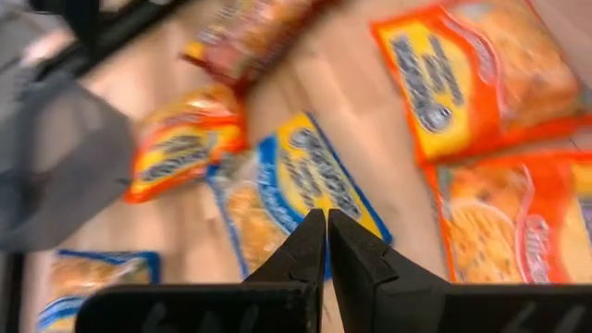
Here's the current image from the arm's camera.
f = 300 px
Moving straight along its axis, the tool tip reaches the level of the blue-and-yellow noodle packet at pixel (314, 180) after 12.6 centimetres.
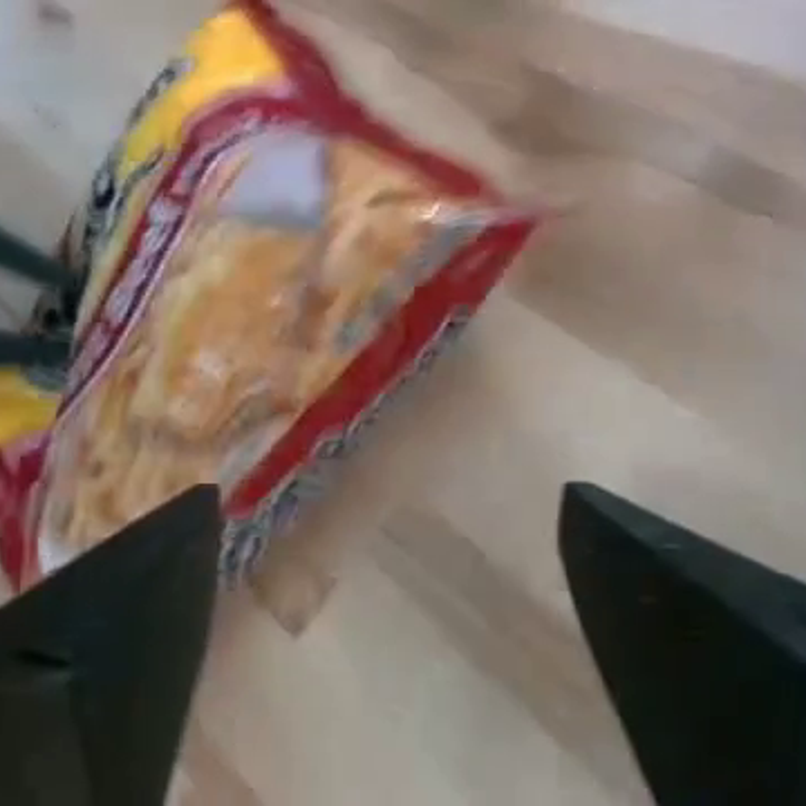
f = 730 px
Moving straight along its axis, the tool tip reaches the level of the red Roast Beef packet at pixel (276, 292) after 3.2 centimetres.
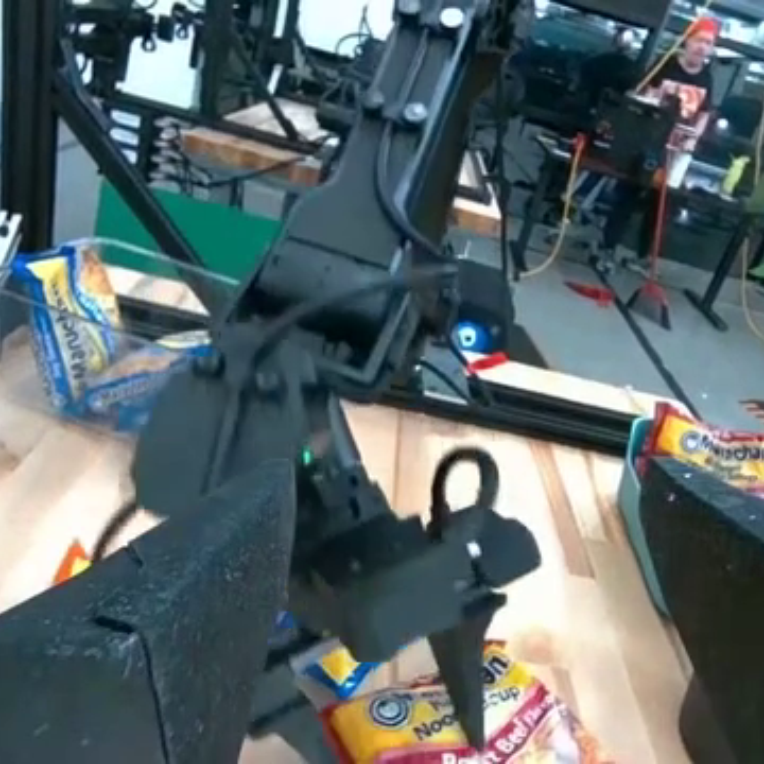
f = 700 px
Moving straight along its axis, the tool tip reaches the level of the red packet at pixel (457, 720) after 16.8 centimetres.
